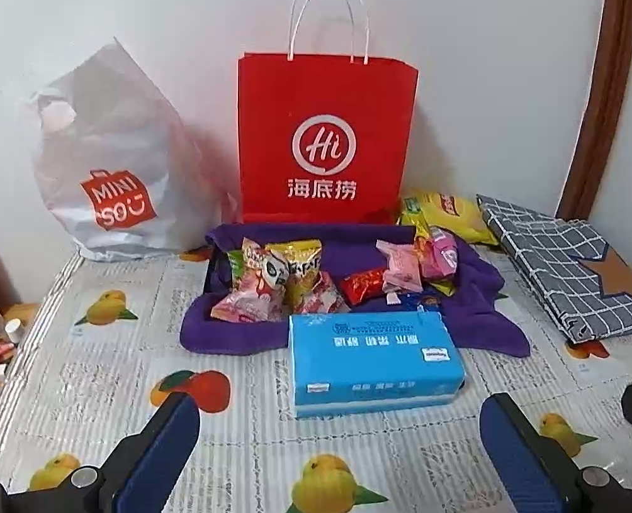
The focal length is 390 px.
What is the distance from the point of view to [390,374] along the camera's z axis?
313 mm

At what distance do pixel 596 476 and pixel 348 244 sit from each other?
1.685ft

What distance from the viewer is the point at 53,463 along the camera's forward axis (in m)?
0.26

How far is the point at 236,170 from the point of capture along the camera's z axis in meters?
0.63

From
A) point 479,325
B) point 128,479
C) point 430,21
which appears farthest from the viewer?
point 430,21

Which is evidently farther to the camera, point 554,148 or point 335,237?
point 554,148

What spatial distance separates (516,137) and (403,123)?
1.035 ft

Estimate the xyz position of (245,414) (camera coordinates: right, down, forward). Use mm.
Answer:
(-67, 146, 335)

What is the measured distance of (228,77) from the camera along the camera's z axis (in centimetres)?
54.6

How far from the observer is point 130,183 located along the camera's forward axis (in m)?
0.45

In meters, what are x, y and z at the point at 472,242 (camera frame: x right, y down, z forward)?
(0.261, -0.026, 0.611)

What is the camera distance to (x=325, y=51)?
0.54 m

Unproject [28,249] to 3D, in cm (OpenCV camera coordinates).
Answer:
(-60.0, -3.1, 64.4)

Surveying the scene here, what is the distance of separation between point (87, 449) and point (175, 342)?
156 mm

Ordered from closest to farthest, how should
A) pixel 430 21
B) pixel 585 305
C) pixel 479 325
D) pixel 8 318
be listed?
pixel 479 325 → pixel 585 305 → pixel 430 21 → pixel 8 318

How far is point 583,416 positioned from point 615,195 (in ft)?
1.69

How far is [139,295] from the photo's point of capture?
0.46 m

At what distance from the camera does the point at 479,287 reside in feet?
1.50

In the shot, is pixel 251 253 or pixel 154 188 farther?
pixel 154 188

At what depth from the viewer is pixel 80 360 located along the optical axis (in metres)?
0.37

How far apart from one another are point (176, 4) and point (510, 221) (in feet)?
2.09

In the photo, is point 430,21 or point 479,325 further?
point 430,21

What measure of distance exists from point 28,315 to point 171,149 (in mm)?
554
